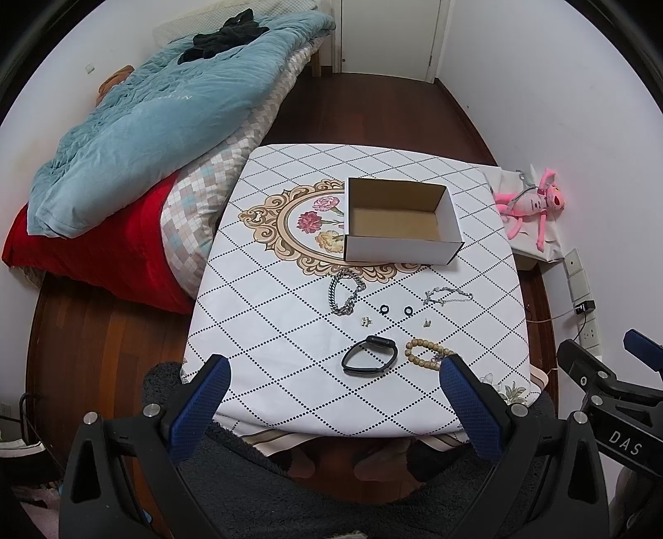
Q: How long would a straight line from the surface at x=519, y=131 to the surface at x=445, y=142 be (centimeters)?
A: 52 cm
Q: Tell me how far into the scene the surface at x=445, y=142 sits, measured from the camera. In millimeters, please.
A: 1265 mm
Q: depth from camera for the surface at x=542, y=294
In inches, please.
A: 30 in
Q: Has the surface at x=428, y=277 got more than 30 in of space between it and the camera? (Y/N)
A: N
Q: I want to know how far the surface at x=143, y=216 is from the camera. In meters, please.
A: 0.39 m
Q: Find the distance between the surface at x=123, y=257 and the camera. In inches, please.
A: 18 in
